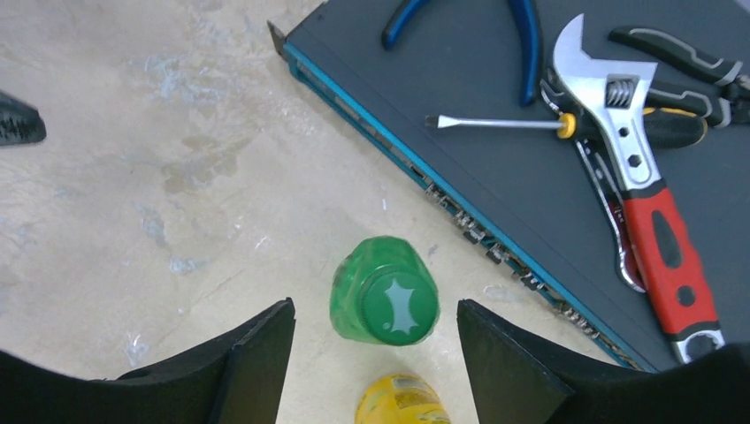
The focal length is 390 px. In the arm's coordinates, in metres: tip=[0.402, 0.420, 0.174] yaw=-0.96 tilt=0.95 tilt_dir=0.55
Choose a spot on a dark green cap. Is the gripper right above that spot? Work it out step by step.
Dark green cap: pixel (399, 305)
Spot straight below the gripper: (375, 310)
Error right in the picture ≈ 0.008 m
Error up in the picture ≈ 0.002 m
Picture right, in the arm's axes = (cos(yaw), sin(yaw)) = (cos(-0.96), sin(-0.96)) = (0.574, -0.819)
Picture up, in the arm's axes = (-sin(yaw), cos(yaw)) = (0.819, 0.574)
Move = error right * picture right + error up * picture up = 0.008 * (0.574, -0.819) + 0.002 * (0.819, 0.574) = (0.006, -0.005) m
Goal = tip + move = (0.402, 0.420) + (0.006, -0.005) = (0.408, 0.415) m
Length of the move = sqrt(0.006^2 + (-0.005)^2) = 0.008 m
Lined up (within 0.02 m)? 0.008 < 0.02, so yes
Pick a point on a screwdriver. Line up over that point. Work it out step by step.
Screwdriver: pixel (676, 127)
Spot straight below the gripper: (375, 310)
Error right in the picture ≈ 0.215 m
Error up in the picture ≈ 0.118 m
Picture right, in the arm's axes = (cos(yaw), sin(yaw)) = (cos(-0.96), sin(-0.96)) = (0.574, -0.819)
Picture up, in the arm's axes = (-sin(yaw), cos(yaw)) = (0.819, 0.574)
Move = error right * picture right + error up * picture up = 0.215 * (0.574, -0.819) + 0.118 * (0.819, 0.574) = (0.220, -0.108) m
Goal = tip + move = (0.402, 0.420) + (0.220, -0.108) = (0.622, 0.312) m
Length of the move = sqrt(0.220^2 + (-0.108)^2) = 0.245 m
Lined up before moving (within 0.02 m)? 0.245 >= 0.02, so no
